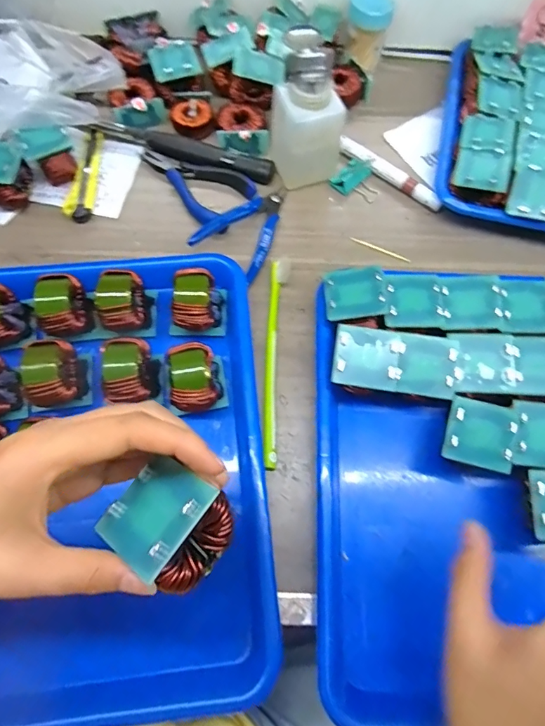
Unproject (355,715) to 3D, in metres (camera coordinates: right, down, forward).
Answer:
(0.050, 0.213, 0.266)

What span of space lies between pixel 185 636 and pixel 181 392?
0.563ft

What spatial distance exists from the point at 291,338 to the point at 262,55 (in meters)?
0.300

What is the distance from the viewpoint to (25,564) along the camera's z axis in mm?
169

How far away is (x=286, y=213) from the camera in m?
0.438

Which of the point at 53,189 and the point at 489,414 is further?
the point at 53,189

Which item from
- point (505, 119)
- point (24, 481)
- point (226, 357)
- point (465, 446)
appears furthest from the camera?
point (505, 119)

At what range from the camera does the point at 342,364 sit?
0.326m

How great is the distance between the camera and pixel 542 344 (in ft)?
1.113

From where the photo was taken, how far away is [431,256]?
0.443 metres

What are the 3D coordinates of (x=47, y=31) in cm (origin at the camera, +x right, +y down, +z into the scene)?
(-22.3, -32.9, 43.7)

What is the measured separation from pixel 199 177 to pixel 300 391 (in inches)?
9.74

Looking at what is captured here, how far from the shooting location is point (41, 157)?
409mm

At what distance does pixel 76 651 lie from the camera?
0.311 metres

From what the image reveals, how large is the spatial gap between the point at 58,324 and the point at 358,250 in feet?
0.911

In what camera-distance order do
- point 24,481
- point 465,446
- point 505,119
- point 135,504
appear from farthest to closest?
point 505,119 → point 465,446 → point 135,504 → point 24,481

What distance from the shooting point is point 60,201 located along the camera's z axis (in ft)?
1.420

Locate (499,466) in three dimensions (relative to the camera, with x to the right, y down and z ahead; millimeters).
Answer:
(160, 73, 309)

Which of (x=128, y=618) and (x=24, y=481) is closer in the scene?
(x=24, y=481)

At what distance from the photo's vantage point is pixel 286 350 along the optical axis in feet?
1.271

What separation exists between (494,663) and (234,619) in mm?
172

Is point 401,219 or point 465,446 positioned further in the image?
point 401,219

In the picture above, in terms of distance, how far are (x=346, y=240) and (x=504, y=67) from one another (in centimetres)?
25.3
